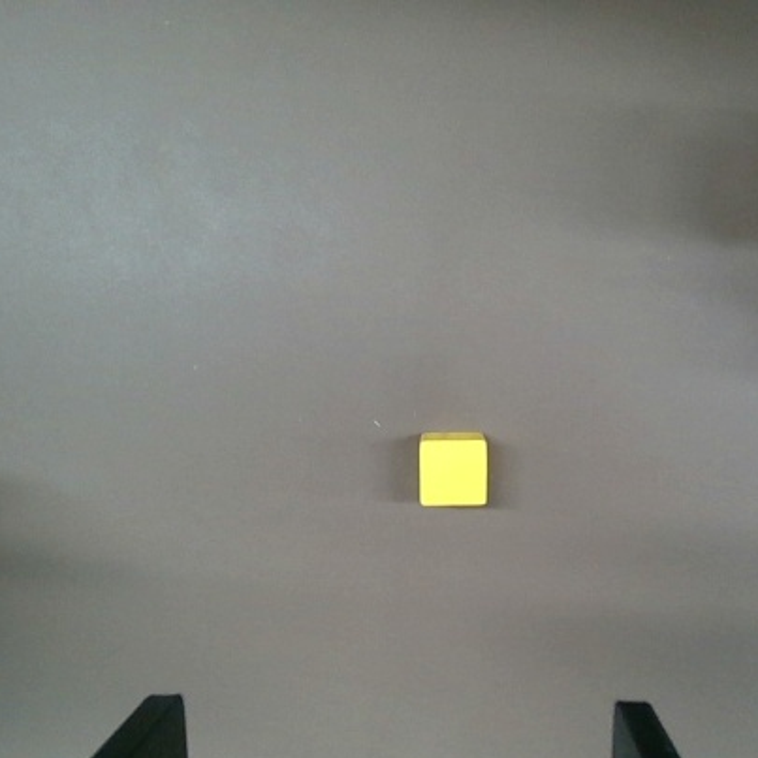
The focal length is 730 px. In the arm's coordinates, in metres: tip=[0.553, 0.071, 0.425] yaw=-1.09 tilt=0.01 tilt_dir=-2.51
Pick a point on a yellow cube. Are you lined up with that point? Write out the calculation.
Yellow cube: pixel (452, 456)
Where the gripper would land: (434, 471)
Gap right in the image ≈ 0.014 m
Gap up in the image ≈ 0.011 m
Image right, in the arm's axes = (cos(yaw), sin(yaw)) = (cos(-1.09), sin(-1.09)) = (0.462, -0.887)
Image up, in the arm's axes = (-sin(yaw), cos(yaw)) = (0.887, 0.462)
Move = gap right * image right + gap up * image up = 0.014 * (0.462, -0.887) + 0.011 * (0.887, 0.462) = (0.016, -0.007) m
Target = tip + move = (0.553, 0.071) + (0.016, -0.007) = (0.569, 0.064) m
Length of the move = sqrt(0.016^2 + (-0.007)^2) = 0.017 m
Lined up (within 0.02 m)? 0.017 < 0.02, so yes
